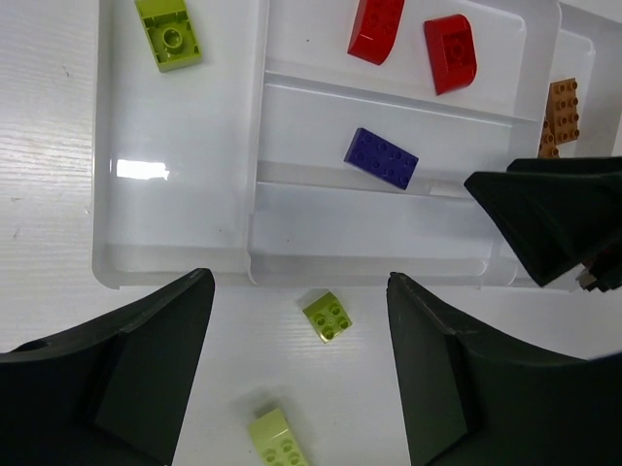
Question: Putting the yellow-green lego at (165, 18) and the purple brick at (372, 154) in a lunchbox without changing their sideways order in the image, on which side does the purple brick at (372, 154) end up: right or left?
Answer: right

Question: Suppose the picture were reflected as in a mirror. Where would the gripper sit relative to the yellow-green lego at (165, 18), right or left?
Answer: left

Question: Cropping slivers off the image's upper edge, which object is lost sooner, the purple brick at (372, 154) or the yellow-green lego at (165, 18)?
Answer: the yellow-green lego

